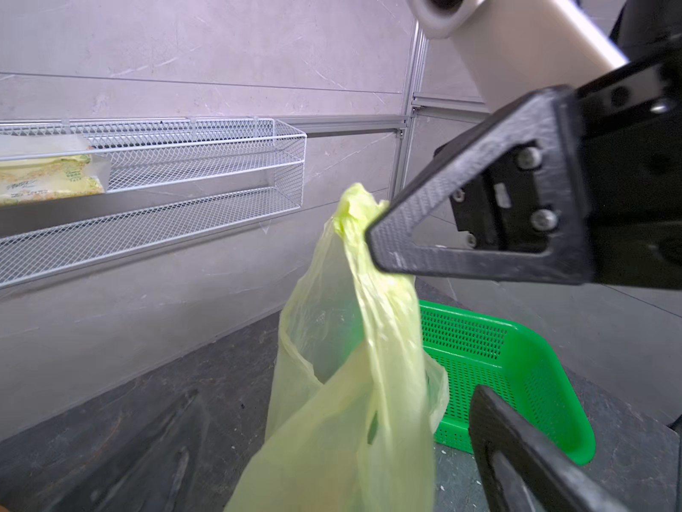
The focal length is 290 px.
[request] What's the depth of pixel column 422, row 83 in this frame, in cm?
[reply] 75.2 cm
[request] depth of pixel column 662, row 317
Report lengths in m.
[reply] 0.553 m
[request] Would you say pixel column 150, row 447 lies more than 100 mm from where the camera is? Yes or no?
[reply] no
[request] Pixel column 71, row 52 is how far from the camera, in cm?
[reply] 34.9 cm
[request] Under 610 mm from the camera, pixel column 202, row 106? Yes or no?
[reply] yes
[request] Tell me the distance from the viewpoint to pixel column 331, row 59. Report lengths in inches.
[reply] 23.4 in
